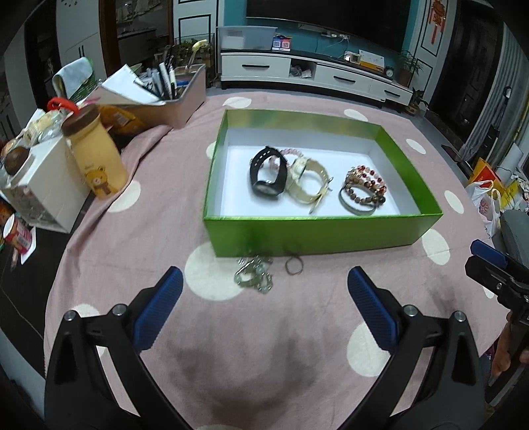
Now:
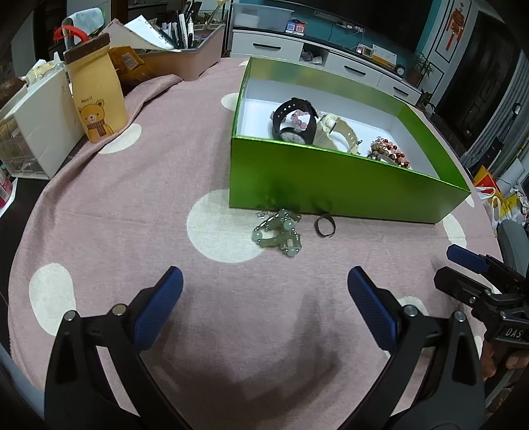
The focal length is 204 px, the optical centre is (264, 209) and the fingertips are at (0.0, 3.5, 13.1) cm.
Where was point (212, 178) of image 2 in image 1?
[202, 232]
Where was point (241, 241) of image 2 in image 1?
[226, 283]
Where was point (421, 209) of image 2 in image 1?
[392, 237]
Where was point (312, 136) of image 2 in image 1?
[283, 184]
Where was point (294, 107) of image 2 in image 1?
[269, 154]
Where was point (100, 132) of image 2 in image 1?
[105, 191]
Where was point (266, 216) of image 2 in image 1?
[245, 262]
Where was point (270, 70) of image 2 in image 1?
[247, 118]
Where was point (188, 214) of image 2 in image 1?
[186, 263]
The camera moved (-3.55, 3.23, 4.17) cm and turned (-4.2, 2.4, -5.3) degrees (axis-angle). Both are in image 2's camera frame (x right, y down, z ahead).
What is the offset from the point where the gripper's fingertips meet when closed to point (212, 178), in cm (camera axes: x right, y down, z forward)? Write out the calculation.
Match in image 1: (202, 232)
Lens distortion: small
Without the rotation = (202, 232) rotated by (4.2, -2.4, 5.3) degrees = (192, 211)
Shift in y = 211 - 178 = 33 px
Pixels from centre = 211 - 209 = 2 px
Depth = (focal length * move down - pixels from centre * move ahead) / shift = (204 * 3.23 - 2 * 4.17) / 33 = (658.92 - 8.34) / 33 = 650.58 / 33 = 19.7 cm
Right of the camera ~ -5.2 cm
Down from the camera ~ -3.1 cm
From the fingertips = (right, down, depth) - fingertips = (-5.2, -3.1, 19.7) - (0.0, 3.5, 13.1) = (-5.2, -6.6, 6.6) cm
Between the fingers? no
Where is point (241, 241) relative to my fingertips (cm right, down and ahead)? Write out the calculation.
Match in image 1: (226, 283)
Lens distortion: too large to triangulate
Depth by eye ~ 15.8 cm
Right of the camera = (x - centre x) * depth / focal length = (241 - 264) * 15.8 / 204 = -1.8 cm
Down from the camera = (y - centre y) * depth / focal length = (241 - 209) * 15.8 / 204 = 2.5 cm
From the fingertips = (right, down, depth) - fingertips = (-1.8, 2.5, 15.8) - (0.0, 3.5, 13.1) = (-1.8, -1.0, 2.7) cm
Between the fingers? no
